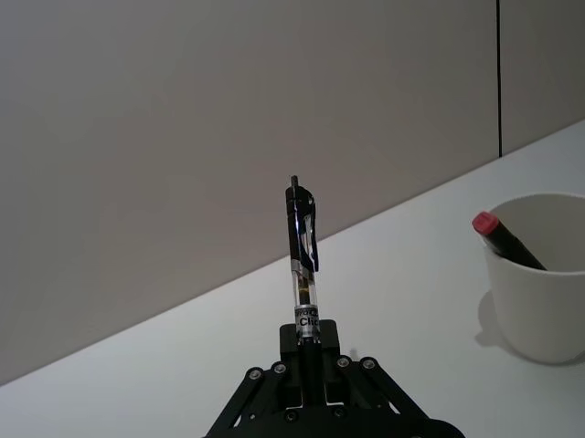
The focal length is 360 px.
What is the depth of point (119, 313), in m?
0.454
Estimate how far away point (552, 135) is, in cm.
51.9
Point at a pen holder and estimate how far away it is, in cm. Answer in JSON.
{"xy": [539, 305], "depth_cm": 23.4}
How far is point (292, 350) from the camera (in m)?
0.154
